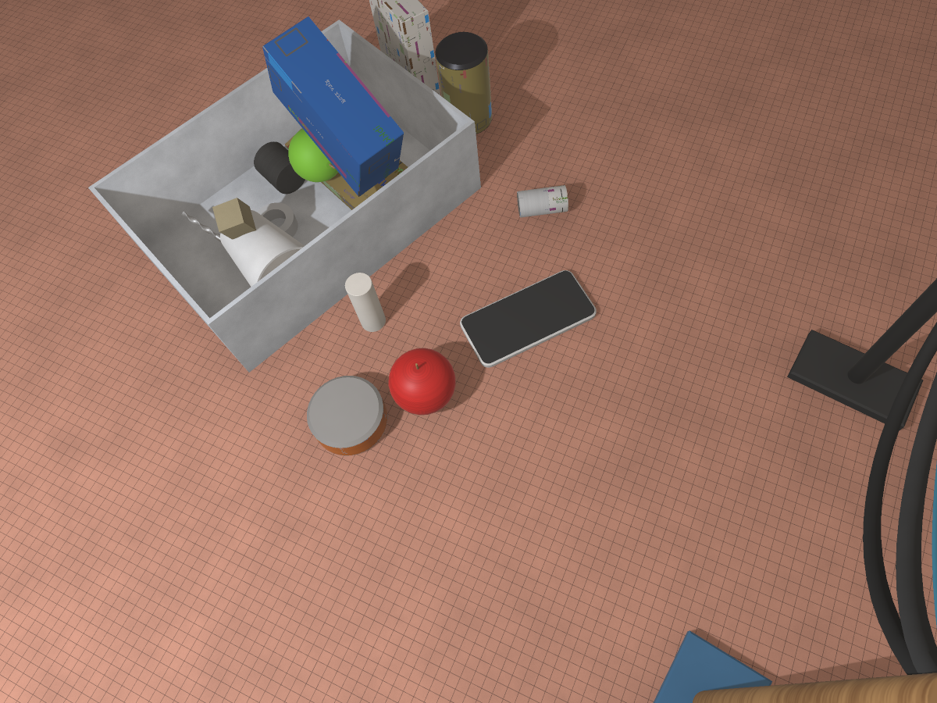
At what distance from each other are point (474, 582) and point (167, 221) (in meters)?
0.615

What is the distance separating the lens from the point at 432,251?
35.53 inches

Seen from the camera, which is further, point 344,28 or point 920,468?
point 344,28

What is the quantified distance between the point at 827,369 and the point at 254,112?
0.762 m

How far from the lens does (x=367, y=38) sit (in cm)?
108.5

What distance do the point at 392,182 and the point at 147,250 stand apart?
11.08 inches

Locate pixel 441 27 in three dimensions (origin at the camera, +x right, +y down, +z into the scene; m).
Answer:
(-0.041, -0.493, 1.083)

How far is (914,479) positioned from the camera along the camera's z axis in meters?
0.427

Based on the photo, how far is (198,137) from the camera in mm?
891

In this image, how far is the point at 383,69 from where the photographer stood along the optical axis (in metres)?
0.915

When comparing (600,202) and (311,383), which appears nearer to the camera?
(311,383)

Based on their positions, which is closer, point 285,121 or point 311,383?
point 311,383

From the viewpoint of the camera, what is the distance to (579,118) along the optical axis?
98.2cm

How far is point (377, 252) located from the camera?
87.1cm

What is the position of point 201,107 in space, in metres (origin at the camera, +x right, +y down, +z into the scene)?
(-0.394, -0.359, 1.048)

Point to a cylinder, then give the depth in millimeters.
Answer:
[365,301], 796 millimeters

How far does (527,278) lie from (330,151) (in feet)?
0.904

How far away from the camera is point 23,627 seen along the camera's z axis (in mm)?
735
